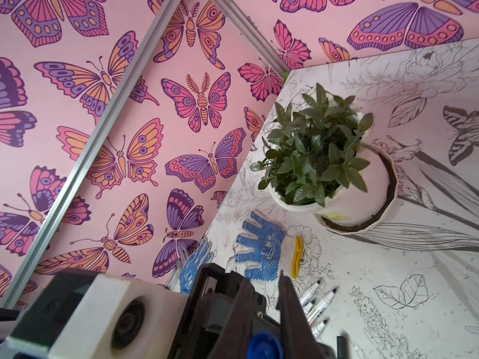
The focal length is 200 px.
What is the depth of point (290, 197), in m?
0.280
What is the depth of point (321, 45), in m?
0.554
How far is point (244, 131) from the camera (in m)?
0.758
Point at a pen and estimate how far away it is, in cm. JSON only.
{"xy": [311, 290], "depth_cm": 35.0}
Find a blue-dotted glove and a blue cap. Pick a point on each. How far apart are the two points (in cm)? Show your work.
Blue-dotted glove: pixel (201, 257), depth ≈ 65.4 cm
Blue cap: pixel (265, 348), depth ≈ 7.8 cm
Difference in the image plane ≈ 27.7 cm
Depth difference = 65.4 − 7.8 = 57.6 cm
Total distance = √(difference in the image plane² + depth difference²) = √(27.7² + 57.6²) = 63.9 cm
